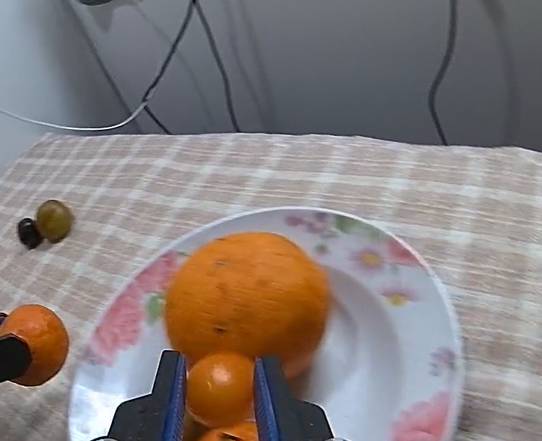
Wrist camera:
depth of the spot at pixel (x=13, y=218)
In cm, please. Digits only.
39.4
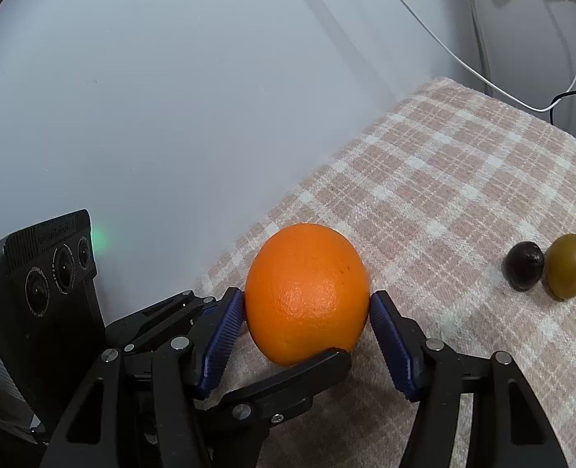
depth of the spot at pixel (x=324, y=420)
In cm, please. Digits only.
11.3
